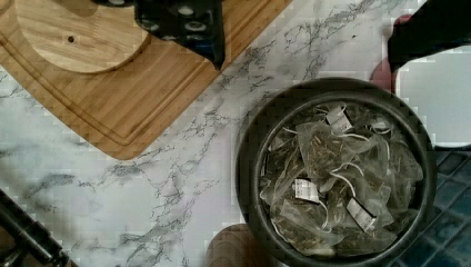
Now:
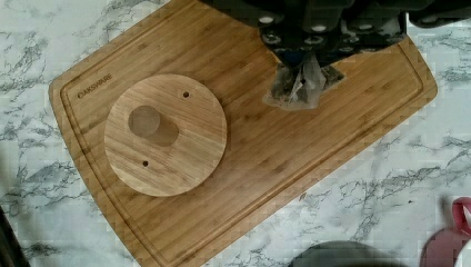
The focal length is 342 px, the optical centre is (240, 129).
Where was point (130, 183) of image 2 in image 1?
[60, 63]
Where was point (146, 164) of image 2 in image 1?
[71, 39]
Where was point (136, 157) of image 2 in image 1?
[58, 34]
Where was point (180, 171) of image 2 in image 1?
[111, 41]
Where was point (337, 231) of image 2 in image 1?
[286, 79]
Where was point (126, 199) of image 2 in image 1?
[62, 85]
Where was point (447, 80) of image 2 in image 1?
out of view
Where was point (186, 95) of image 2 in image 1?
out of view
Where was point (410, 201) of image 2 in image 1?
[354, 36]
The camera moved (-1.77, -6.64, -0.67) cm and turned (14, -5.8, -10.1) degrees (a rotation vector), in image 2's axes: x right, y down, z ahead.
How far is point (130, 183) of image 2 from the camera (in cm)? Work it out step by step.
Same point in image 1: (60, 63)
Lens distortion: small
Corrected for the turn = (60, 63) rotated by (-14, 5.8, 10.1) degrees = (112, 123)
Parallax in y = 123 - 183 = -60 px
Pixels from centre = 123 - 129 = -6 px
Depth = (focal length · move down - pixels from centre · move ahead) / parallax = (342 · (-6.64) - (-6) · (-0.67)) / (-60) = (-2270.88 - 4.02) / (-60) = -2274.9 / (-60) = 37.9 cm
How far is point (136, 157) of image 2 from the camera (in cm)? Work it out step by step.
Same point in image 1: (58, 34)
Lens distortion: small
Corrected for the turn = (58, 34) rotated by (-14, 5.8, 10.1) degrees = (118, 97)
Parallax in y = 97 - 157 = -60 px
Pixels from centre = 97 - 129 = -32 px
Depth = (focal length · move down - pixels from centre · move ahead) / parallax = (342 · (-6.64) - (-32) · (-0.67)) / (-60) = (-2270.88 - 21.44) / (-60) = -2292.32 / (-60) = 38.2 cm
